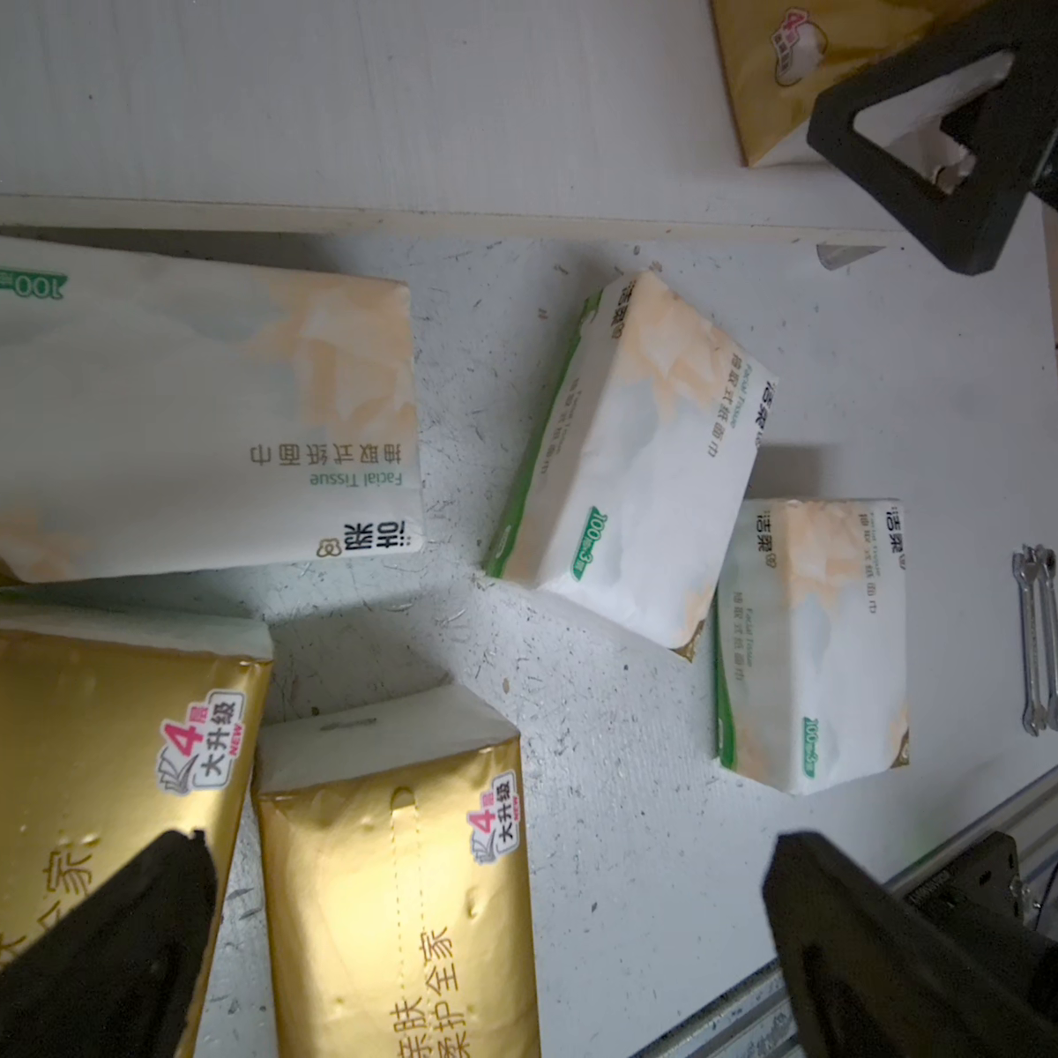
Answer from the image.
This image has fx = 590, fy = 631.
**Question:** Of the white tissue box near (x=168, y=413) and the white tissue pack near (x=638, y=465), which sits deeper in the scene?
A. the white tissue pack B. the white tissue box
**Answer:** A. the white tissue pack

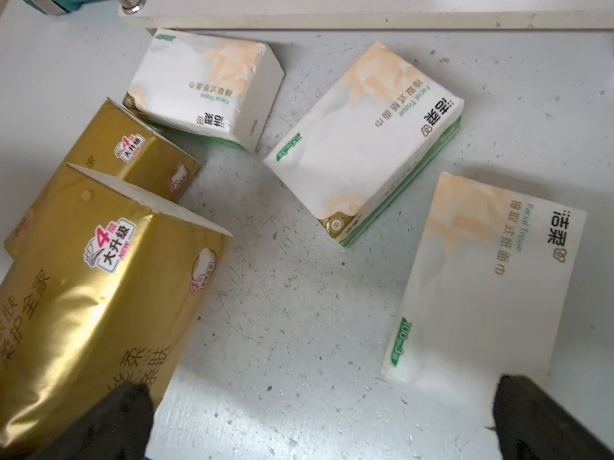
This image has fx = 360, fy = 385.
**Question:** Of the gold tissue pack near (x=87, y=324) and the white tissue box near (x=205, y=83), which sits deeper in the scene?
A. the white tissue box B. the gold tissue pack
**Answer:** A. the white tissue box

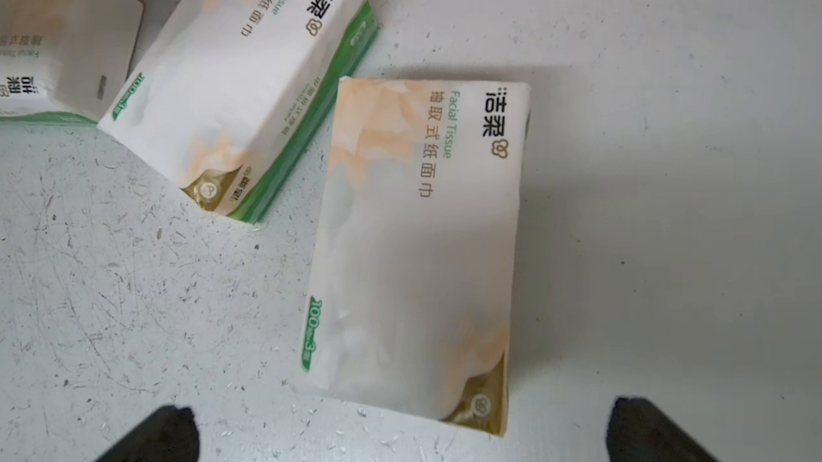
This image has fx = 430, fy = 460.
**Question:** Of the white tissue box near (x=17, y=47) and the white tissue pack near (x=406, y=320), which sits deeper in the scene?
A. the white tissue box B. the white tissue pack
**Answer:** A. the white tissue box

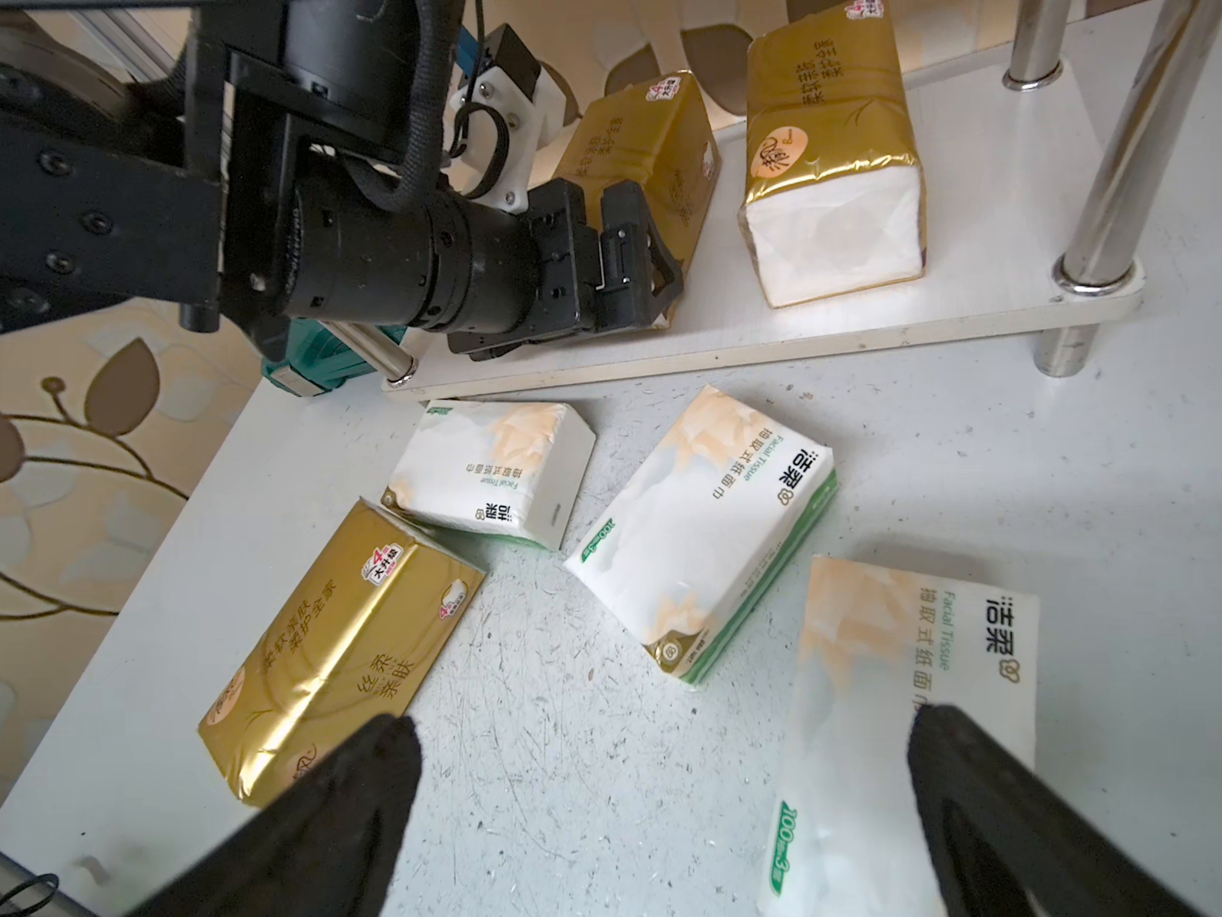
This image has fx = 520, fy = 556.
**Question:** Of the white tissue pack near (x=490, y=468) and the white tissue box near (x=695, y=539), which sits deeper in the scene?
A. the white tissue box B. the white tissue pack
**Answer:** B. the white tissue pack

